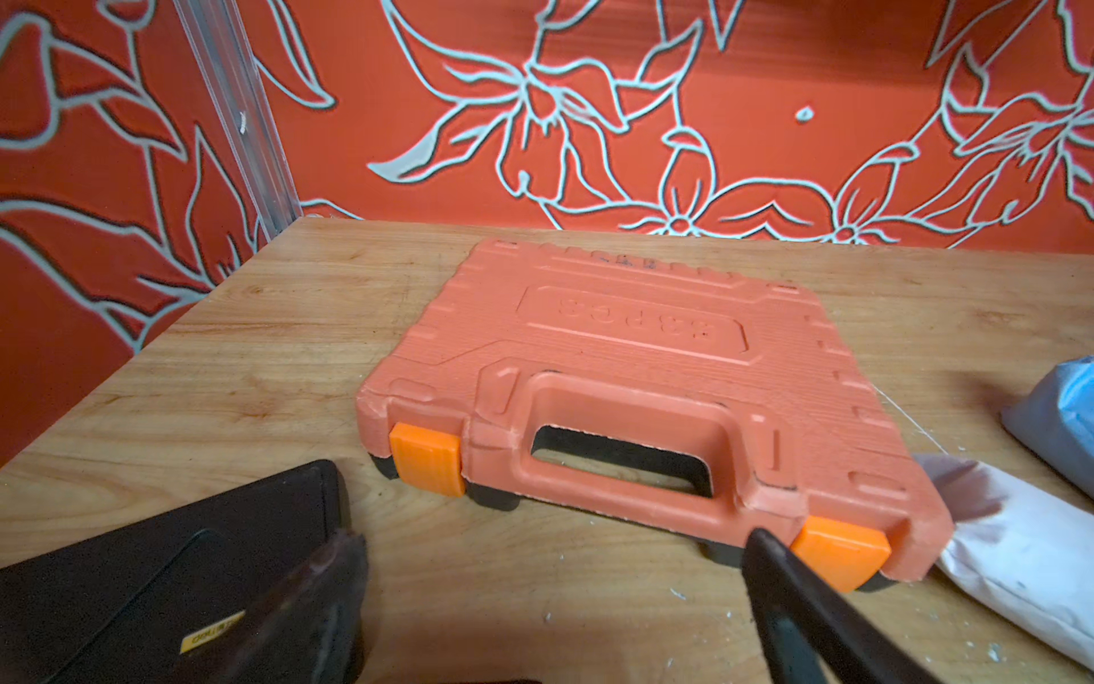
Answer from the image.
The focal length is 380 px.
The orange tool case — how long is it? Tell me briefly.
Lengthwise, the orange tool case comes in at around 0.258 metres.
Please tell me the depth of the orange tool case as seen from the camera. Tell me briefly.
Measured from the camera, the orange tool case is 0.197 metres away.
